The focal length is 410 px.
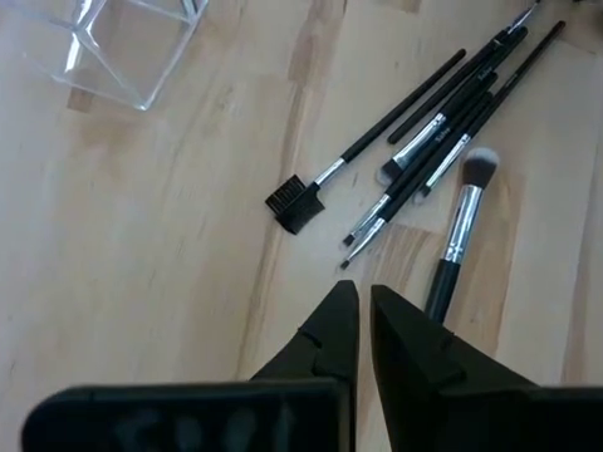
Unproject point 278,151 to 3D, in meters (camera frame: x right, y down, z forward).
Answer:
(-0.012, -0.042, 0.229)

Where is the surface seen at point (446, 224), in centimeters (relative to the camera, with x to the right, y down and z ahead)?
(8.5, -0.1, 23.1)

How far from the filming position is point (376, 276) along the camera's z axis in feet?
0.739

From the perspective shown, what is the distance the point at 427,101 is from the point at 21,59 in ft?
0.728

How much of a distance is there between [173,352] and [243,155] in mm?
111

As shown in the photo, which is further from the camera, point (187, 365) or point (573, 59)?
point (573, 59)

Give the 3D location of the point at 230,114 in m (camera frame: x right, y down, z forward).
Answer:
(-0.039, -0.061, 0.229)

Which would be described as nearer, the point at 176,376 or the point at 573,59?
the point at 176,376

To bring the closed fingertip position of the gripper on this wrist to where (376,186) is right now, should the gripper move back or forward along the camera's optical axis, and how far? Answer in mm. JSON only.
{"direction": "forward", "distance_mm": 122}

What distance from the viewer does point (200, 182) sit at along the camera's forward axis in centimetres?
22.4

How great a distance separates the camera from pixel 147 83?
0.228 m

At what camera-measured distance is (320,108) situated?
23.3cm

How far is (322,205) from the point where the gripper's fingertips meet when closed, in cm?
12.2

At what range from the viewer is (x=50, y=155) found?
22.0 centimetres

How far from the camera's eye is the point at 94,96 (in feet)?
0.738

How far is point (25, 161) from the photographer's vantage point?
0.219 metres

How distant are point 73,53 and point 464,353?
24.7 cm

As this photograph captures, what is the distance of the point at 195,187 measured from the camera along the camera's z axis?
0.734 ft

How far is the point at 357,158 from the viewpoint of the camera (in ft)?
0.758

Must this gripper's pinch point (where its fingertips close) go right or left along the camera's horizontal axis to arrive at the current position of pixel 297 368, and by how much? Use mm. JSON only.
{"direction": "left", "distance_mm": 19}

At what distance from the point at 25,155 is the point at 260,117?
122mm

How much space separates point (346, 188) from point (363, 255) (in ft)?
0.127

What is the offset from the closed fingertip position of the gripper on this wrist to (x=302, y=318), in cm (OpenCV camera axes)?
(-1.8, 3.0, 11.2)

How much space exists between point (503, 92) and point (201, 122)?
179 mm

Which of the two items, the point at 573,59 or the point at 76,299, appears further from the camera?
the point at 573,59
